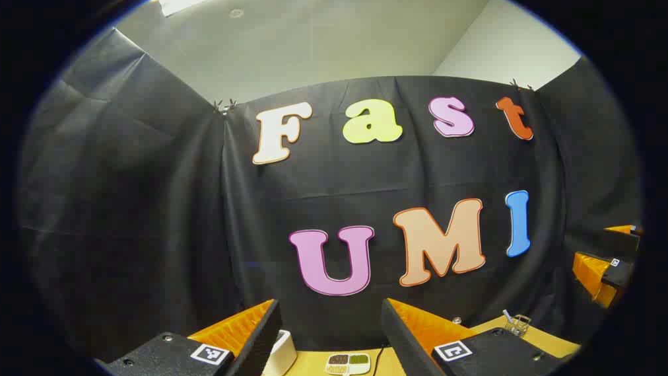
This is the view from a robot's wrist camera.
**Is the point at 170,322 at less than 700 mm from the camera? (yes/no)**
Yes

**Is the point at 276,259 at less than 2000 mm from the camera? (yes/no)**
Yes

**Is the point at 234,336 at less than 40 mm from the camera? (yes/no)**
No

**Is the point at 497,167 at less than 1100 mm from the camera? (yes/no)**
Yes

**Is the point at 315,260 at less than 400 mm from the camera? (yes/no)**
No

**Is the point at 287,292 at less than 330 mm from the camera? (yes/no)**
No

